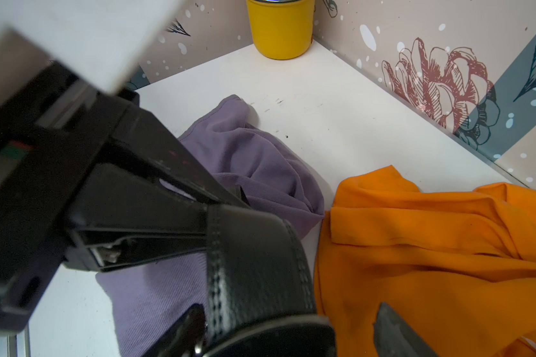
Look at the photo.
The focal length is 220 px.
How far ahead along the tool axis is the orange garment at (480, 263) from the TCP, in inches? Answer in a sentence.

Along where the gripper points, the separation between its tips and the orange garment at (480, 263) is 5.2 in.

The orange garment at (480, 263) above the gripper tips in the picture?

Yes.

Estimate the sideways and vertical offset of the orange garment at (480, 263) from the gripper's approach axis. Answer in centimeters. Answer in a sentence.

Aligning the claw with the orange garment at (480, 263) in the tool frame takes 22.4 cm to the right and 9.7 cm down.

